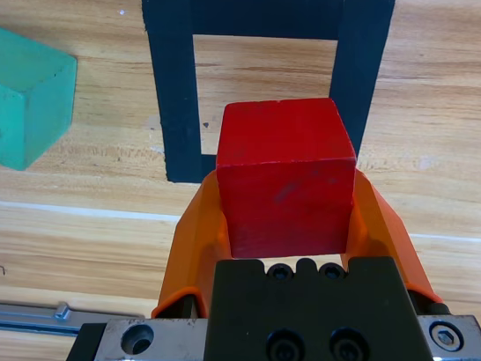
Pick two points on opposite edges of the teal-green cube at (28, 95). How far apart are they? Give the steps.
Actual size ≈ 5.7 cm
Edge pixels: (28, 39), (28, 166)
Size in the image = 166 - 39 = 127 px
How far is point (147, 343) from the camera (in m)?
0.076
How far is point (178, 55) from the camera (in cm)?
15.5
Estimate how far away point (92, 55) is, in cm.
15.8
